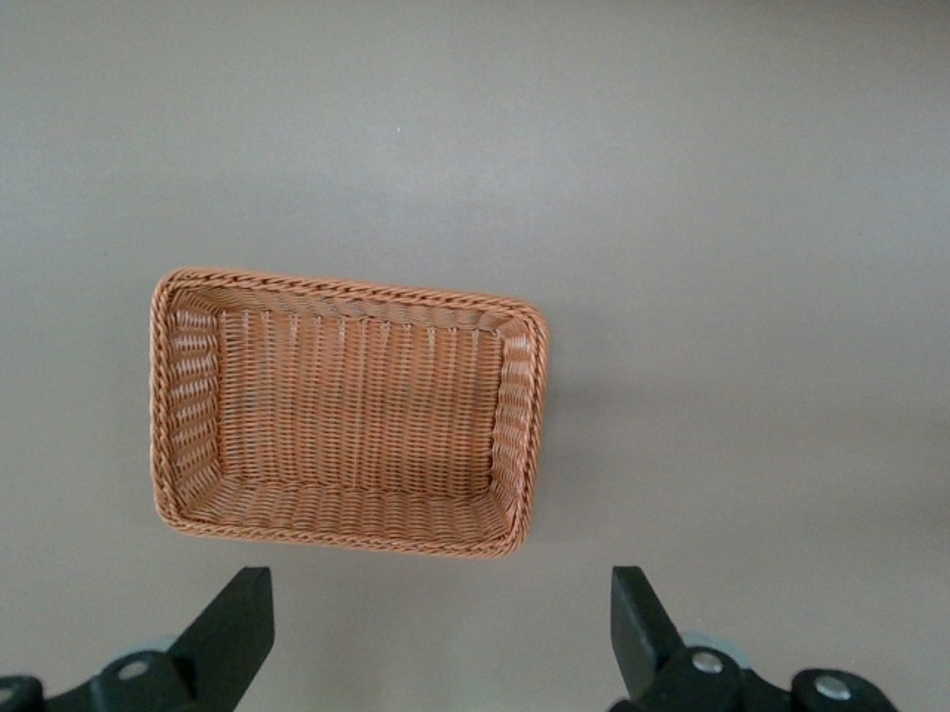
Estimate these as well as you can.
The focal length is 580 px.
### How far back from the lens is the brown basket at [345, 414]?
56.5 cm

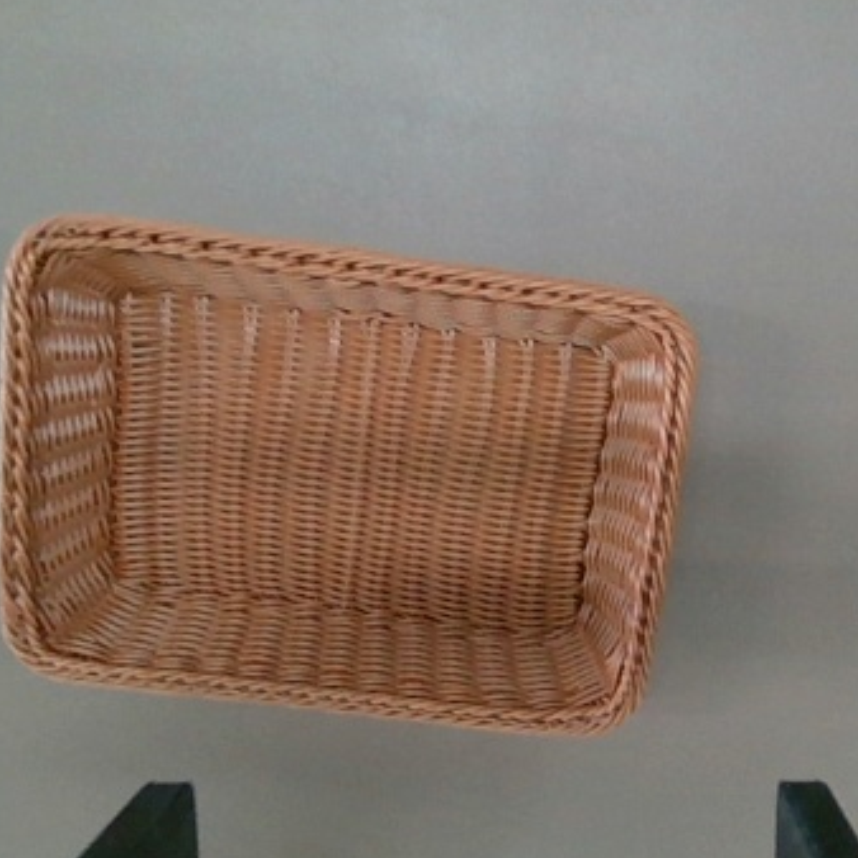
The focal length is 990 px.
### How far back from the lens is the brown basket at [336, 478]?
55.8 cm

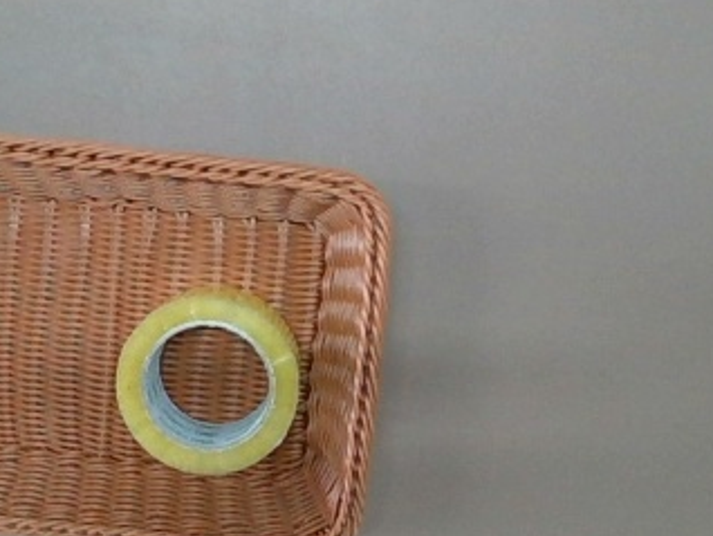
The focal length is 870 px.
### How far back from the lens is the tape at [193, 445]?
53.3 cm

